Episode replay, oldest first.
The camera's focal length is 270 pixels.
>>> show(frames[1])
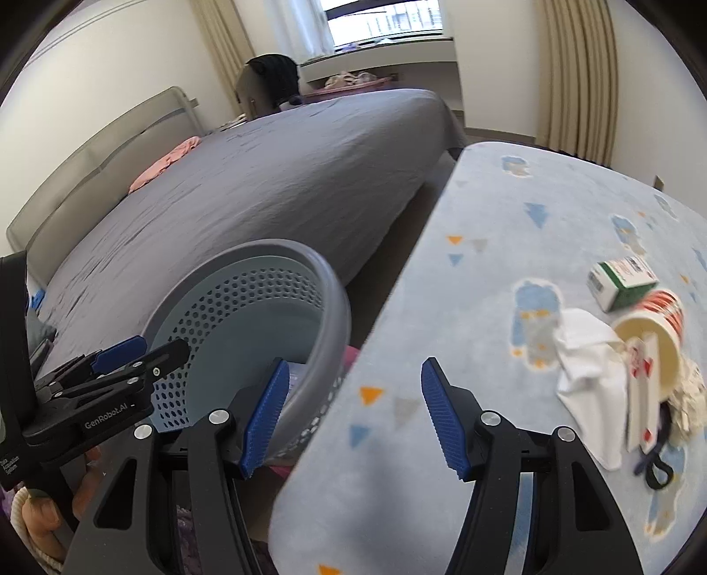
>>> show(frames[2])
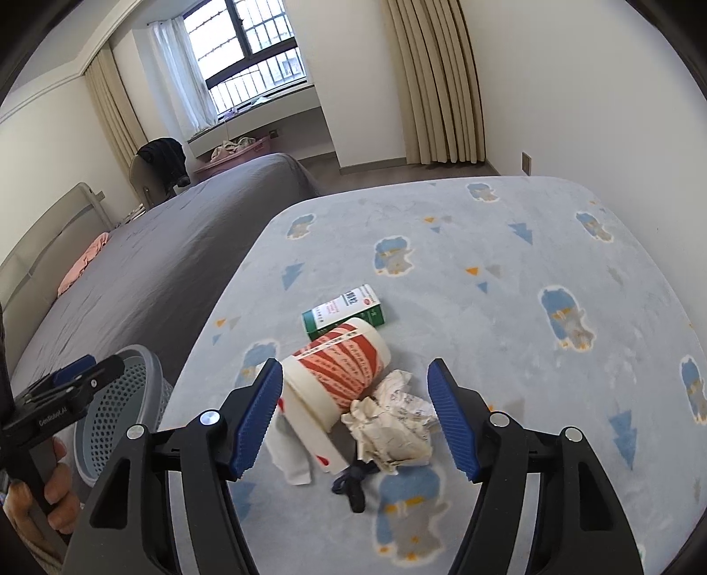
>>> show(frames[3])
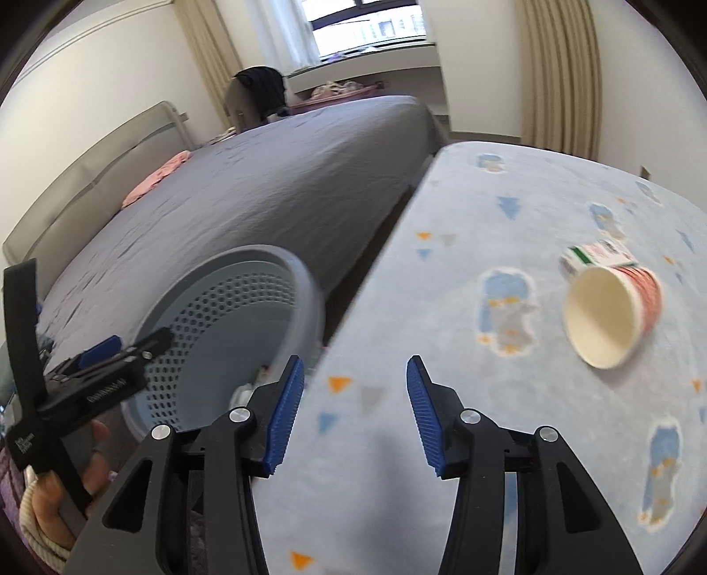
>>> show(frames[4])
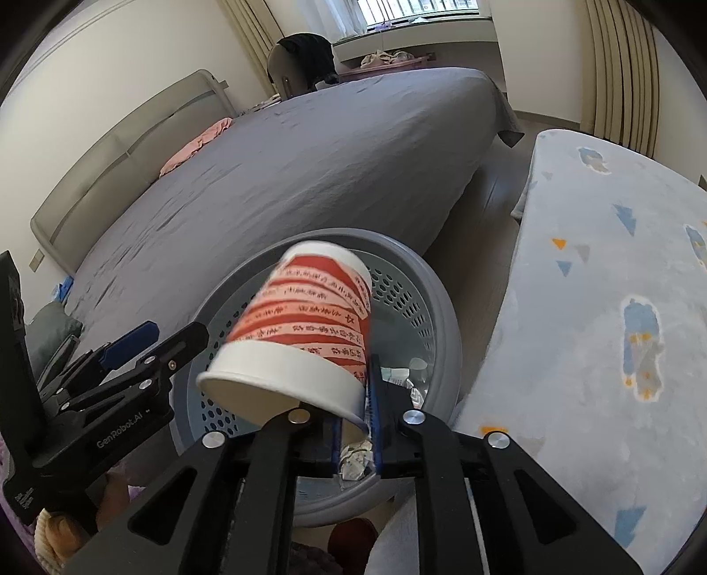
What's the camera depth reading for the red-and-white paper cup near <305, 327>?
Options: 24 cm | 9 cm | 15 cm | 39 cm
9 cm
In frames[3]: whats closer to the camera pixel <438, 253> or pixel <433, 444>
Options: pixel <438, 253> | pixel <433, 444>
pixel <433, 444>
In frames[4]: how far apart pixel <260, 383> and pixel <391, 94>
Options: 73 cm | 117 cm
73 cm
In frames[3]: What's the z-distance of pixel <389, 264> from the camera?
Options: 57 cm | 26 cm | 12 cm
26 cm
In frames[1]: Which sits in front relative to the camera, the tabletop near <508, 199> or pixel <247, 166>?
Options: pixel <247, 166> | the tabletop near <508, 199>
the tabletop near <508, 199>
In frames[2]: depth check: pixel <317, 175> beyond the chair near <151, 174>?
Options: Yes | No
Yes
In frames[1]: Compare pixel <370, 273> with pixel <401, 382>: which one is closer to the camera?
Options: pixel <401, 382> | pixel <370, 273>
pixel <401, 382>
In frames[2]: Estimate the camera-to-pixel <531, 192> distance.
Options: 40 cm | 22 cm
40 cm
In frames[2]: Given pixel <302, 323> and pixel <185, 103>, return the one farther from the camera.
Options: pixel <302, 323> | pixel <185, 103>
pixel <185, 103>
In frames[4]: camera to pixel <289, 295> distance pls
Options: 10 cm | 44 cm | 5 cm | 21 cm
10 cm
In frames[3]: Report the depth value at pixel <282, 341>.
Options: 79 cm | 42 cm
42 cm
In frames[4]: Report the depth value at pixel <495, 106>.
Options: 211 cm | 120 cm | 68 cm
68 cm
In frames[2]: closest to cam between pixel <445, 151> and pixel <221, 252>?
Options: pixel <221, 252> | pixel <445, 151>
pixel <221, 252>
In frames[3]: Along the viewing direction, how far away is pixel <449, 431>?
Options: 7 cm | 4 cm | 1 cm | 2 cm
7 cm
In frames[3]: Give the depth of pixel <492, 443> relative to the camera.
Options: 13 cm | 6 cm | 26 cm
6 cm
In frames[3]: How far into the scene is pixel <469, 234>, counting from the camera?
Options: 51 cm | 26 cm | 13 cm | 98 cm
26 cm
